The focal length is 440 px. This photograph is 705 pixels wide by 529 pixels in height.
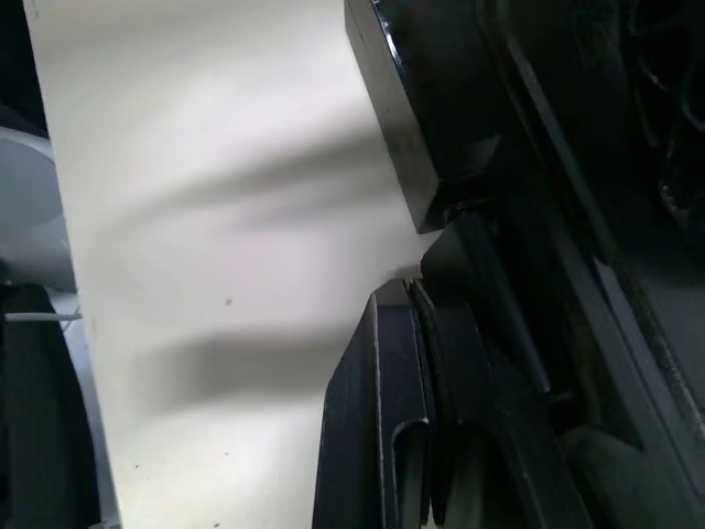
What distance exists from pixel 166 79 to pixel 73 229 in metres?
0.051

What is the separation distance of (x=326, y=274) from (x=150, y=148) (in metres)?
0.063

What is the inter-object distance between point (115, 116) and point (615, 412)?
0.460 feet

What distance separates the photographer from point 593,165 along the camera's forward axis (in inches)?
2.77

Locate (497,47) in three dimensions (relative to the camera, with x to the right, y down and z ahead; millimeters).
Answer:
(28, -41, 81)

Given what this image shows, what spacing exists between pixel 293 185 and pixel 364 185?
0.061ft

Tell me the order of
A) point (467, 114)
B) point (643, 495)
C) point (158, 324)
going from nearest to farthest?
point (643, 495) → point (467, 114) → point (158, 324)

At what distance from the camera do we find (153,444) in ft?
0.321

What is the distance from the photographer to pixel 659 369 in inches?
2.46

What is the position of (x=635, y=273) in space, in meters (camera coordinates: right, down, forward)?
(0.045, 0.001, 0.067)

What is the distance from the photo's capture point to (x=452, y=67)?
0.084m

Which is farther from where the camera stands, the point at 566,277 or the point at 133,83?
the point at 133,83

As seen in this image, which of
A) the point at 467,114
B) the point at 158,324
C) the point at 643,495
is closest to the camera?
the point at 643,495

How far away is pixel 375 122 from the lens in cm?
11.8

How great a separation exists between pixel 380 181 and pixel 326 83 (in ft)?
0.111

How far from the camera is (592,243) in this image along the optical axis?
0.224 feet

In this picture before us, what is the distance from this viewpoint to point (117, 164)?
12.1cm

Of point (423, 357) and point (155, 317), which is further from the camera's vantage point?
point (155, 317)

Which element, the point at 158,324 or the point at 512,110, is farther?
the point at 158,324

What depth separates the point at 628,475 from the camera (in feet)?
0.205

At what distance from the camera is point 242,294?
10.7cm

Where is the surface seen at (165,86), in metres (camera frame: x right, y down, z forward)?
(-0.053, -0.052, 0.127)
